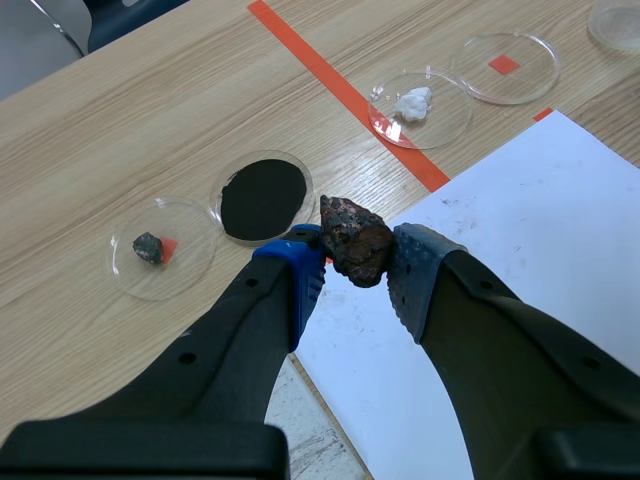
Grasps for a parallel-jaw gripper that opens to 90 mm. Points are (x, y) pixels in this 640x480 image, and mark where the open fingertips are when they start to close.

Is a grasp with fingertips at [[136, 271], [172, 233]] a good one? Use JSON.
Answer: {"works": true}

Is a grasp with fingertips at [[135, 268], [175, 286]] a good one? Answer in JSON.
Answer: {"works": false, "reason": "slips"}

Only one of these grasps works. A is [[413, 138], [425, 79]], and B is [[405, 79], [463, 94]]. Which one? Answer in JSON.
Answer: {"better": "A", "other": "misses"}

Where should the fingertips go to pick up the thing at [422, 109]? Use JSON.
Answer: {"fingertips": [[386, 103], [439, 110]]}

